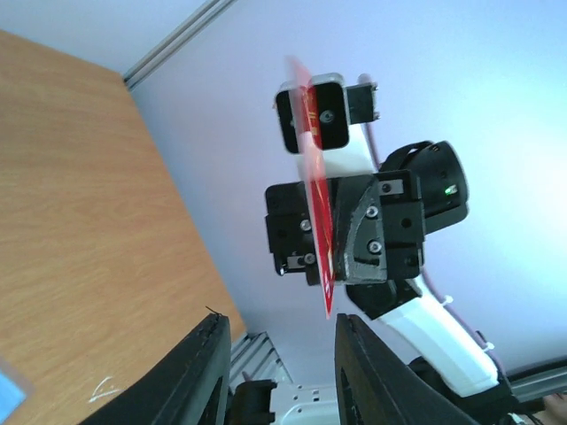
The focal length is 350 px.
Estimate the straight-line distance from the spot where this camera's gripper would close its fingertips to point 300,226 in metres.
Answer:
0.136

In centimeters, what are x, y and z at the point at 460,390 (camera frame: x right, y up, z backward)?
(20.6, -20.8, -39.4)

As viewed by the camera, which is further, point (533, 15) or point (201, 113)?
point (201, 113)

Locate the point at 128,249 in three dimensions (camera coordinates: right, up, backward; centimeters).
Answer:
(-27.0, -7.0, -61.5)

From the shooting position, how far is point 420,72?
0.687 metres

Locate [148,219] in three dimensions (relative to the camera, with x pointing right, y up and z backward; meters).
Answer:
(-0.267, -0.019, -0.698)

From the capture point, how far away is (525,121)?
636mm

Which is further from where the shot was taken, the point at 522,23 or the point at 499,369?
the point at 522,23

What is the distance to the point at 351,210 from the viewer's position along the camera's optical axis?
0.577 feet

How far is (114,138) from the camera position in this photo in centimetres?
72.8

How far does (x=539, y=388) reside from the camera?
2.062 ft

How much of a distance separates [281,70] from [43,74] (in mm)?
468

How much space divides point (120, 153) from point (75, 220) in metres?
0.219

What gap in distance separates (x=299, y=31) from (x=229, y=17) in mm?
175

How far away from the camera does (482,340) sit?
42.4 centimetres

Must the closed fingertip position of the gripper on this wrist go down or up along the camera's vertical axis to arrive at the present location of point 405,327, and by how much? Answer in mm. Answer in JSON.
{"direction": "down", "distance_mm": 87}

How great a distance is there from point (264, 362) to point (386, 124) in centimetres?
59.1

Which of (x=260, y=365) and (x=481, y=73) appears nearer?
(x=481, y=73)

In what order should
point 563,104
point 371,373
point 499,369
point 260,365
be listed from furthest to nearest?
point 260,365, point 563,104, point 499,369, point 371,373

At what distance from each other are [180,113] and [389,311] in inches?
28.57

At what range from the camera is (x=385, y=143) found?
72.0cm

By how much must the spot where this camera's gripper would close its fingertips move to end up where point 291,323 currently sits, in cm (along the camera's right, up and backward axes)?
(2.4, -23.8, -73.4)

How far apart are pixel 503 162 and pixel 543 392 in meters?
0.427

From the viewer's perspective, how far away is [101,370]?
1.541 ft

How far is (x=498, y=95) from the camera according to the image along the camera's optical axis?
25.47 inches

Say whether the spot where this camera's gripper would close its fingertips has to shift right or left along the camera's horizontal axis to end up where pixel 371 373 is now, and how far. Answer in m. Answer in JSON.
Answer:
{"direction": "right", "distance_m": 0.016}

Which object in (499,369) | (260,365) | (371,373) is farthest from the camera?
(260,365)
